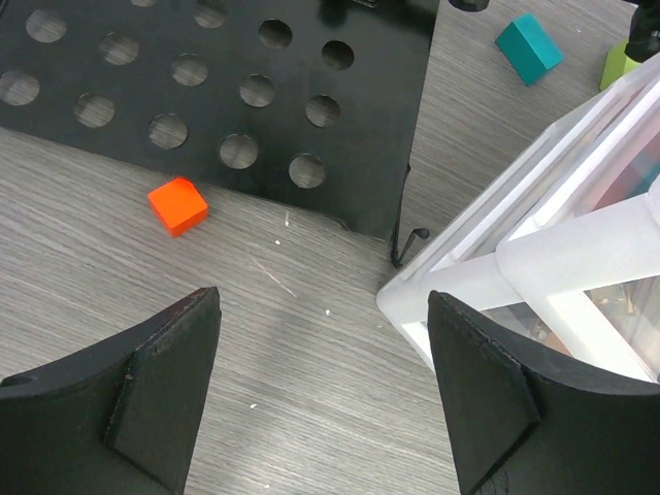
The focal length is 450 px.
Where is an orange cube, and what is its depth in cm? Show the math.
Pixel: (179, 205)
Edge pixels: (165, 185), (192, 226)
Size in pixels = sqrt((192 - 165)^2 + (226 - 185)^2) = 49 px
True size ≈ 2.8 cm
Depth = focal length * true size / size in pixels = 450 * 2.8 / 49 = 25.7 cm
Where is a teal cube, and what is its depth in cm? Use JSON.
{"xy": [528, 48], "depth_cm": 36.2}
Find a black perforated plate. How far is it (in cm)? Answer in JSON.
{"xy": [347, 64], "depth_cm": 30.4}
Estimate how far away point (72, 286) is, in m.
0.251
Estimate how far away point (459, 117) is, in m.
0.353
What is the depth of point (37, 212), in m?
0.255
